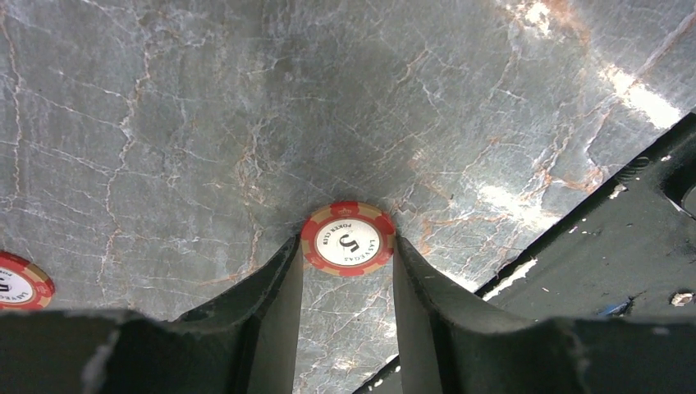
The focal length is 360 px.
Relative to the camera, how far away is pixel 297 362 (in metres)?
0.089

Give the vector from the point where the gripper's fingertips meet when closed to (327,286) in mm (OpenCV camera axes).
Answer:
(-11, 23, 18)

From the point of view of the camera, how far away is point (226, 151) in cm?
12.3

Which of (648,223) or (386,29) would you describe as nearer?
(386,29)

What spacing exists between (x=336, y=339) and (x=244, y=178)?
4.33 inches

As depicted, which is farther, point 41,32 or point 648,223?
point 648,223

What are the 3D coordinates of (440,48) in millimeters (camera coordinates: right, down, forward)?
(26, -45, 105)

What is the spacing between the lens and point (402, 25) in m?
0.101

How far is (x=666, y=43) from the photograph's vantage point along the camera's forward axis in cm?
10.6

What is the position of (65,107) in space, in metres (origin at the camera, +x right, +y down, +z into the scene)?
(-0.092, -0.029, 0.112)

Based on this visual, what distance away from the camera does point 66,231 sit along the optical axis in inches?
5.62

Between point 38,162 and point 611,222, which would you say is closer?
point 38,162

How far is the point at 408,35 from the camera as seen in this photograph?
0.103 metres

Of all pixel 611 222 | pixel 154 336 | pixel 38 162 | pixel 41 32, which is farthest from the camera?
pixel 611 222

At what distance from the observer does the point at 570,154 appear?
0.128 metres

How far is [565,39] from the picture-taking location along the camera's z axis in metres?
0.104

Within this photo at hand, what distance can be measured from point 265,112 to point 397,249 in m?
0.066

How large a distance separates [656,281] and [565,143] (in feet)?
0.334

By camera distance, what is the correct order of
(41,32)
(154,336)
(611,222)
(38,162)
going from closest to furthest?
(154,336) → (41,32) → (38,162) → (611,222)

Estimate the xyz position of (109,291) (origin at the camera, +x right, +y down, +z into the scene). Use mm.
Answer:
(-115, 44, 166)

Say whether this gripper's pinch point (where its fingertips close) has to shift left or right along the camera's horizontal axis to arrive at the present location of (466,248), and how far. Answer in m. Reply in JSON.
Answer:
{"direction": "right", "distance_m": 0.051}

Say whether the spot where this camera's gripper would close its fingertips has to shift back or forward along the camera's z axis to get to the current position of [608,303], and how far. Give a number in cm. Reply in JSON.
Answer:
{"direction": "forward", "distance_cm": 2.9}

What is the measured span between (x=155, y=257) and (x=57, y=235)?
3.8 centimetres

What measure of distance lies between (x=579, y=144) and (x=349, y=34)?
90 mm

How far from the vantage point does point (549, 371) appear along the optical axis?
0.031 meters

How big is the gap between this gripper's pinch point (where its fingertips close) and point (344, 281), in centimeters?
2.6

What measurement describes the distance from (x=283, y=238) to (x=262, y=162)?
0.121 feet
